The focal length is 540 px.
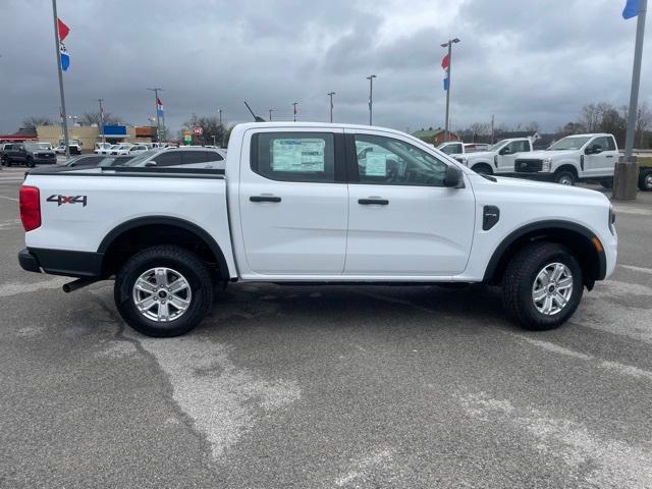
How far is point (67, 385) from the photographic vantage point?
3.85 m

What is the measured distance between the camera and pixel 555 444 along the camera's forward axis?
10.2ft

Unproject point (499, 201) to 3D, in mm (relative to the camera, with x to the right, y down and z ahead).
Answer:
(1532, -382, 4758)

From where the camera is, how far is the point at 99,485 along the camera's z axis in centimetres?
274

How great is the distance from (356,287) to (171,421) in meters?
3.54

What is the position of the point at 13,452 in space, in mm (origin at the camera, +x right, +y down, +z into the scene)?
(-1738, 1160, 3004)

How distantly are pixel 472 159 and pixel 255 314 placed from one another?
56.1ft

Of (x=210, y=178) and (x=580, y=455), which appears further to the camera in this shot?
(x=210, y=178)

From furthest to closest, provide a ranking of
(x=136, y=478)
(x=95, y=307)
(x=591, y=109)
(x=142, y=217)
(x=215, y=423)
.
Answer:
(x=591, y=109), (x=95, y=307), (x=142, y=217), (x=215, y=423), (x=136, y=478)

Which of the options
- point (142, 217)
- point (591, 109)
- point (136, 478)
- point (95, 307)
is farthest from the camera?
point (591, 109)

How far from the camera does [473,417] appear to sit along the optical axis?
3.40 m

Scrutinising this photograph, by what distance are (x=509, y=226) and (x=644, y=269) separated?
13.2ft

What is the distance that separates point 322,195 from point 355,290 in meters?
2.13

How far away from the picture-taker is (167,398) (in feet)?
12.0

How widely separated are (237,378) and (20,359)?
6.03 ft

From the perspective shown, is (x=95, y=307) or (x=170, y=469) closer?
(x=170, y=469)

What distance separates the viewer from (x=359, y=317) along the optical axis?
540 cm

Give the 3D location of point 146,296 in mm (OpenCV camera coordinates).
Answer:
(-1567, 457, 4703)

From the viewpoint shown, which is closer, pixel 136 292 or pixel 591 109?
pixel 136 292

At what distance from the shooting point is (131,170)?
16.3ft

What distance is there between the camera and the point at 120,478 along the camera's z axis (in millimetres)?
2791

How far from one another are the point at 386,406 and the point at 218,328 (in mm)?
2110

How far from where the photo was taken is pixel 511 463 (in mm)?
2922
